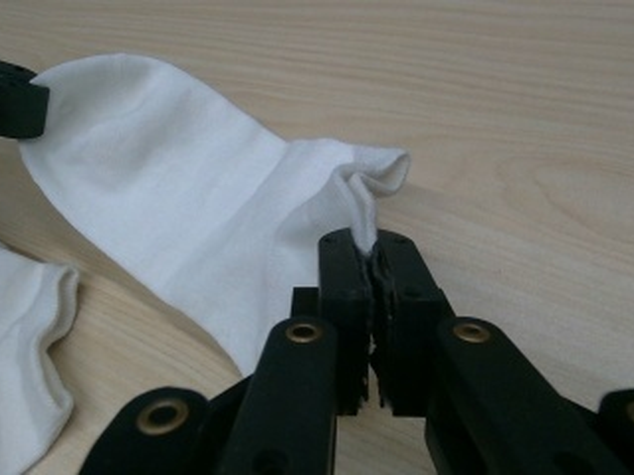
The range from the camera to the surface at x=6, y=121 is 16.5 cm.
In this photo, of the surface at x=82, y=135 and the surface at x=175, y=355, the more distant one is the surface at x=82, y=135.
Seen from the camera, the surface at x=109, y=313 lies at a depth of 16.9 cm.
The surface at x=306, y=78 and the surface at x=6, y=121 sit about 13.2 cm from each other.
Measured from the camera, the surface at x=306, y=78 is 22.1 cm away.
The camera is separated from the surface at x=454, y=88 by 19.8 cm.
